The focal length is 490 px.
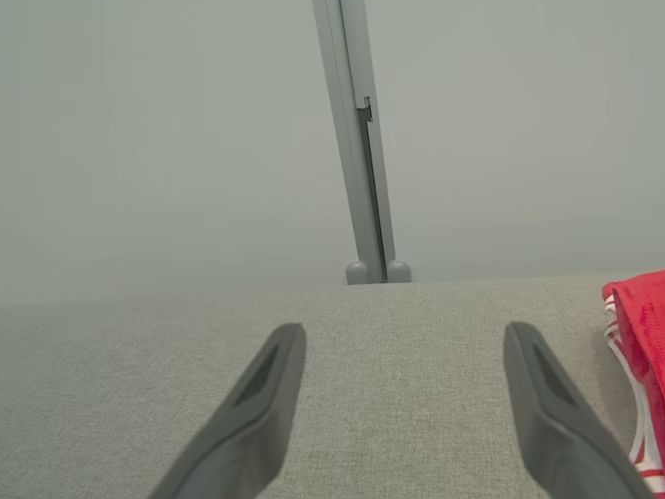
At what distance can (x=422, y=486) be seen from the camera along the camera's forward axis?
259mm

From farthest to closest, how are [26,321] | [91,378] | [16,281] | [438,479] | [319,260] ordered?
1. [16,281]
2. [319,260]
3. [26,321]
4. [91,378]
5. [438,479]

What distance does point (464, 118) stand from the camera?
70.6cm

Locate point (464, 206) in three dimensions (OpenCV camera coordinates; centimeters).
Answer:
(20.5, -6.9, 75.9)

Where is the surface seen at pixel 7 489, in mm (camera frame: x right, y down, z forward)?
(-206, 153, 322)

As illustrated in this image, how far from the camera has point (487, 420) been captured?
0.29 meters

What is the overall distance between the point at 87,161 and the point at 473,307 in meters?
0.73

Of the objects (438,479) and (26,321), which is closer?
(438,479)

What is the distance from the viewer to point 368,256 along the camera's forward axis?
2.795ft

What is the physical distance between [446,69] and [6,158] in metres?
0.76

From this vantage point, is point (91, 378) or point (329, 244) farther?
point (329, 244)

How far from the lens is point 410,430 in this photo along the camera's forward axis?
11.71 inches

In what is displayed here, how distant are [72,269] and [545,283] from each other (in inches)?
34.85

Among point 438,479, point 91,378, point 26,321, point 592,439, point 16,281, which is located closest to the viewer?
point 592,439

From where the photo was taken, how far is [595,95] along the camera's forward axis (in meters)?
0.65

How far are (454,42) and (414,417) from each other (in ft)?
1.78

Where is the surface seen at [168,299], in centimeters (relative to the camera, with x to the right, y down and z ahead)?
(-17.9, 5.5, 56.2)

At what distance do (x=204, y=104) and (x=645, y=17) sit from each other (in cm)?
62.7

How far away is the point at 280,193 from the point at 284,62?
19.8 cm

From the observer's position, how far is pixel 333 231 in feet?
2.76

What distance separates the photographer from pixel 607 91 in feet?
2.11

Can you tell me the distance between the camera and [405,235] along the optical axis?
80.7cm

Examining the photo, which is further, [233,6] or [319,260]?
[319,260]
